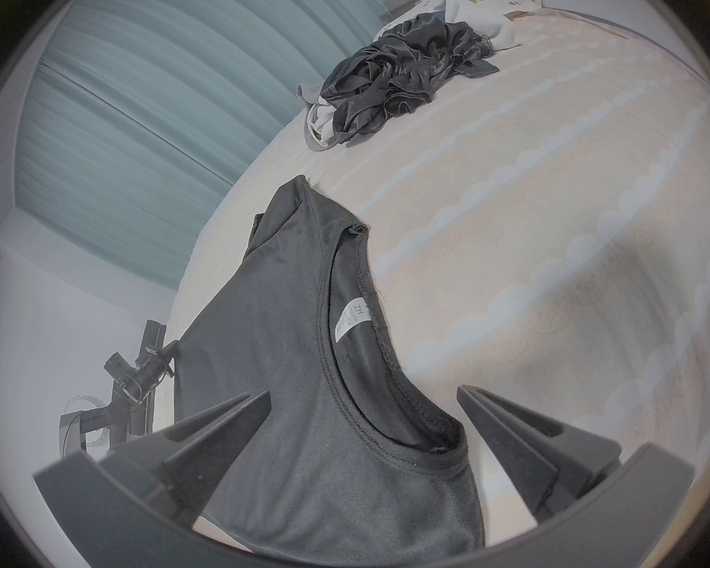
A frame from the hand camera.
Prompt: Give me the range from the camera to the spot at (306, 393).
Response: About 0.152m

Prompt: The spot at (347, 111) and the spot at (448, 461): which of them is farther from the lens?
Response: The spot at (347, 111)

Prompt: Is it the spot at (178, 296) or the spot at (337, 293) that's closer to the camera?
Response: The spot at (337, 293)

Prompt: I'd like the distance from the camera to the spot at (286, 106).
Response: About 1.055m

